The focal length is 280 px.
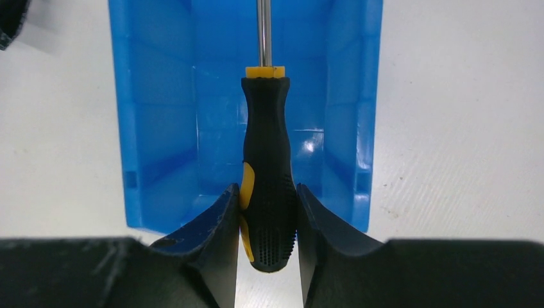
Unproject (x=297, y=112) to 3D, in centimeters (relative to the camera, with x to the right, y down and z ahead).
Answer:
(2.3, -4.0, 26.6)

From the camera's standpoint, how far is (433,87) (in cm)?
26.0

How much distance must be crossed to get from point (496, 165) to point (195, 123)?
0.971 feet

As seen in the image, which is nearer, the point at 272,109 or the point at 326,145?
the point at 272,109

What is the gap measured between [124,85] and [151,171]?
5.8cm

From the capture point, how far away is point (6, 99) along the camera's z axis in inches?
10.86

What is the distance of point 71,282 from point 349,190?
161mm

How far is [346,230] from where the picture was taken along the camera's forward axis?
0.085 m

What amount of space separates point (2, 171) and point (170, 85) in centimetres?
23.3

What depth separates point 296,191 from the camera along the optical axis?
13.0cm

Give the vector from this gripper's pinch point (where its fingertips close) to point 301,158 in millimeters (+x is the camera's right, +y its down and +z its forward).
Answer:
(29, -14, 123)

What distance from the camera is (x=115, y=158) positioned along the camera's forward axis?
0.283 metres

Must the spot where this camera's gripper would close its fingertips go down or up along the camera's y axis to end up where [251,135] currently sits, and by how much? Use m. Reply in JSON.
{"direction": "up", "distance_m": 0.026}

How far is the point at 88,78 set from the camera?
270 mm

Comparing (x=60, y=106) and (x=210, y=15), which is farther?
(x=60, y=106)

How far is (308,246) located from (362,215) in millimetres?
98

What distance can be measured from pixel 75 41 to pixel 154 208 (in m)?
0.196

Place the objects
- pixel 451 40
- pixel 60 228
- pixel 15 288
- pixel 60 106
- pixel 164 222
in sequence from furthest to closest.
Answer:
pixel 60 228
pixel 60 106
pixel 451 40
pixel 164 222
pixel 15 288

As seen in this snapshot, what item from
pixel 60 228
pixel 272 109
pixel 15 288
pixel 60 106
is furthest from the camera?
pixel 60 228

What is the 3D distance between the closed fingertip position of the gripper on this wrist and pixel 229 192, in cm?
2.9

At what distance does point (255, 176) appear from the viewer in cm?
12.5

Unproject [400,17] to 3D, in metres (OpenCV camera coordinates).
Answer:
(0.115, -0.124, 0.251)

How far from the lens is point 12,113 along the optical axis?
0.278 meters

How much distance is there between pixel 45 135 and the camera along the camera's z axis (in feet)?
0.923

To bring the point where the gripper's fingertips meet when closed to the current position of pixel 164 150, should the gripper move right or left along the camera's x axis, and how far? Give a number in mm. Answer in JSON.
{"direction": "left", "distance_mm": 79}

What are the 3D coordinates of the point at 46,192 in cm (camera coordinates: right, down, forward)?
(-24.2, 4.1, 29.2)

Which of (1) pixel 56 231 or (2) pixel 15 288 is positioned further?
(1) pixel 56 231
